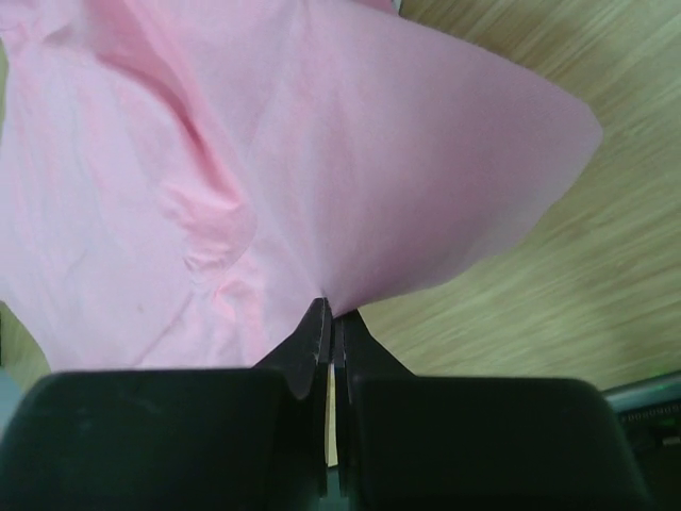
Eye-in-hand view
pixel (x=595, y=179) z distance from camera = 16.2 cm.
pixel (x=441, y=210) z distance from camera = 16.7 cm.
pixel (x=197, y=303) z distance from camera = 31.8 cm.
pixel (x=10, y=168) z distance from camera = 39.4 cm.
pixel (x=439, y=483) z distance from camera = 3.0 cm.
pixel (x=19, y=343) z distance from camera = 60.5 cm.
